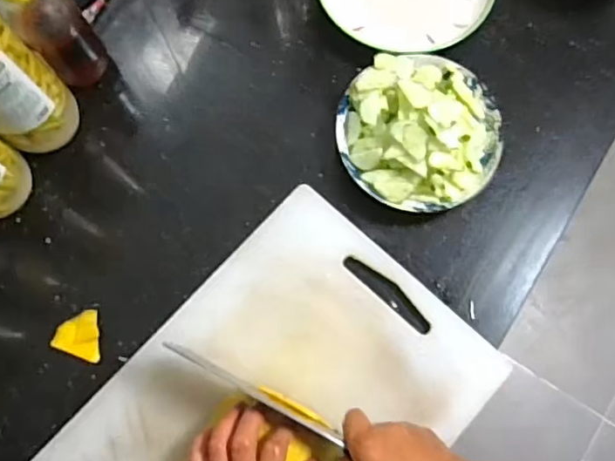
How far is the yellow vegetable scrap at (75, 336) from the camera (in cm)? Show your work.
Edges: (88, 309), (89, 363)
Real size ≈ 5.4 cm
Apparent size = √((89 − 88)² + (363 − 309)²) = 54 px
Focal length ≈ 570 px
Distance from the camera = focal length × real size / apparent size = 570 × 5.4 / 54 = 57.0 cm
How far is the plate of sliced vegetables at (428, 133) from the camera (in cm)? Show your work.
Edges: (334, 133), (501, 133)
Real size ≈ 17.4 cm
Apparent size = 501 − 334 = 167 px
Distance from the camera = focal length × real size / apparent size = 570 × 17.4 / 167 = 59.4 cm
